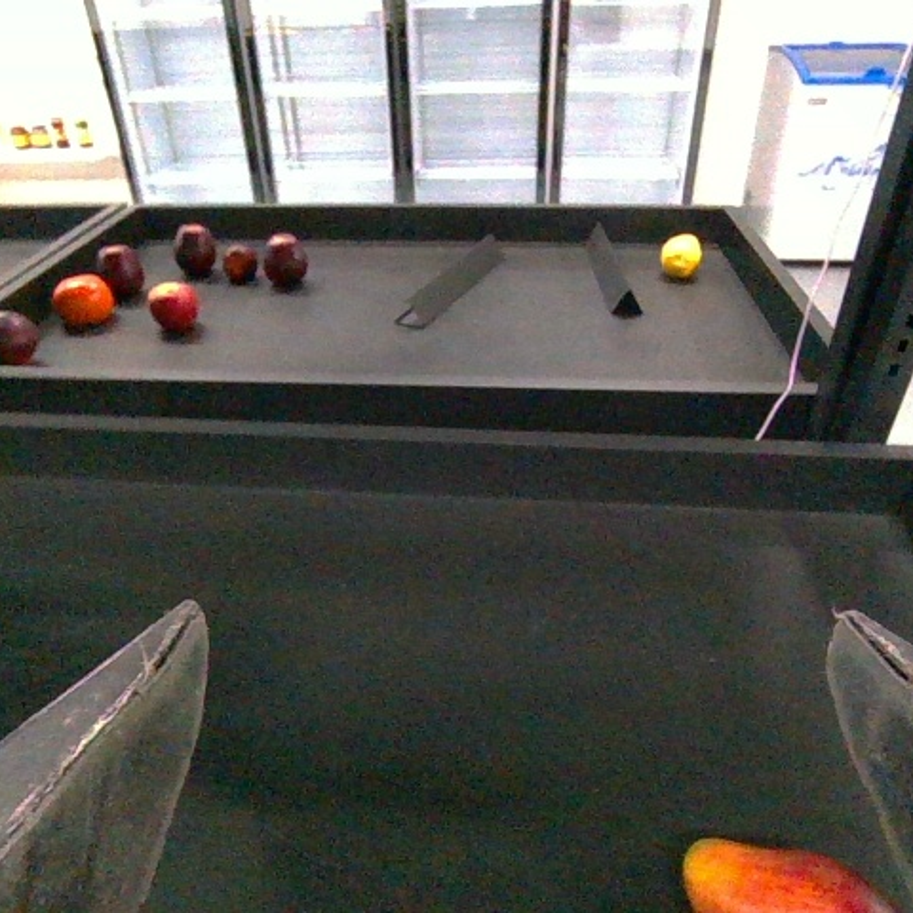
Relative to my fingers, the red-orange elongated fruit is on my right.
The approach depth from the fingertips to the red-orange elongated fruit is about 7.6 inches.
